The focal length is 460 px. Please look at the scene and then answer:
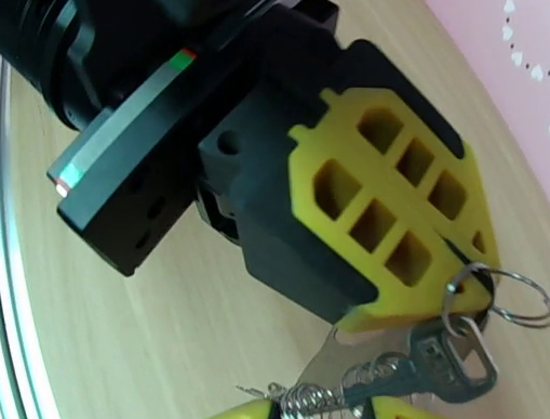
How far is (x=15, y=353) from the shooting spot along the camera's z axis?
0.342 metres

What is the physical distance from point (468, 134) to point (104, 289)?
52.6 centimetres

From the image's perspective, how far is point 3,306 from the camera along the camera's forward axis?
1.169ft

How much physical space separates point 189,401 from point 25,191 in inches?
10.11

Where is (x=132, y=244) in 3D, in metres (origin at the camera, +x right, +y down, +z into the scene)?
(-0.035, 0.009, 0.107)

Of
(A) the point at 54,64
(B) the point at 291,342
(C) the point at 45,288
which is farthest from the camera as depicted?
(B) the point at 291,342

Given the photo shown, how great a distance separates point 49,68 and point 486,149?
626 mm

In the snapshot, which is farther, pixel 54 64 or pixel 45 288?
pixel 45 288

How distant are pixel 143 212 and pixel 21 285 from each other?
0.347 meters

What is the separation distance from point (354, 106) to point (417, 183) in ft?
0.076

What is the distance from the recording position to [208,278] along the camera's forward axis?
423 millimetres

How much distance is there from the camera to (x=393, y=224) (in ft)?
0.320

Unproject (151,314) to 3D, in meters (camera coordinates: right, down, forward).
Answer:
(-0.112, 0.094, 0.393)

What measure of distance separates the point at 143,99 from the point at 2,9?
8.6cm

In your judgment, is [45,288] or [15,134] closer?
[45,288]

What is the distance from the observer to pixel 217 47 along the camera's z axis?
0.099 m

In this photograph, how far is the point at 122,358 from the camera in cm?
36.8

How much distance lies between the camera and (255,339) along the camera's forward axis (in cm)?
41.0

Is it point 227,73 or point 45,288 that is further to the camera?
point 45,288

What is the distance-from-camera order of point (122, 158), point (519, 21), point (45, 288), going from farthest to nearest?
point (519, 21) → point (45, 288) → point (122, 158)

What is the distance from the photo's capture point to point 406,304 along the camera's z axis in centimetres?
9.4

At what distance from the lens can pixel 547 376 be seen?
47.2 cm

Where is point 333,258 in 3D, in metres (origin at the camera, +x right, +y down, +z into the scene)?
(0.012, 0.010, 0.092)
